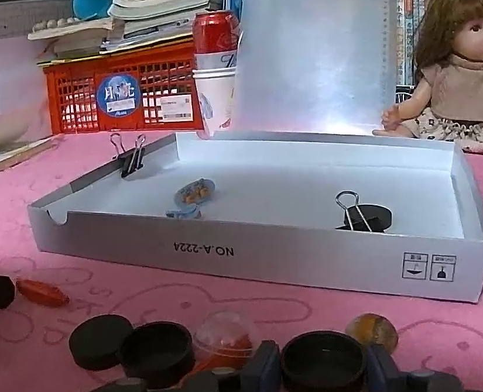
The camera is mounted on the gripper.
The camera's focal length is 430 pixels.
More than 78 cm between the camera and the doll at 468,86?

No

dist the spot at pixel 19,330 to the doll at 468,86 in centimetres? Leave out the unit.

53.0

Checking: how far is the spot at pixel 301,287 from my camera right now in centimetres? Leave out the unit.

22.9

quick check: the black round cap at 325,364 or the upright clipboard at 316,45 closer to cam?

black round cap

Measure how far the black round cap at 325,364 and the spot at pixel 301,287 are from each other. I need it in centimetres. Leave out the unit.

8.0

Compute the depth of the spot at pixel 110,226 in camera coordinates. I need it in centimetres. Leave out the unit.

26.6

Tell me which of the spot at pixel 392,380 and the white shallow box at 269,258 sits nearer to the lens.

spot at pixel 392,380

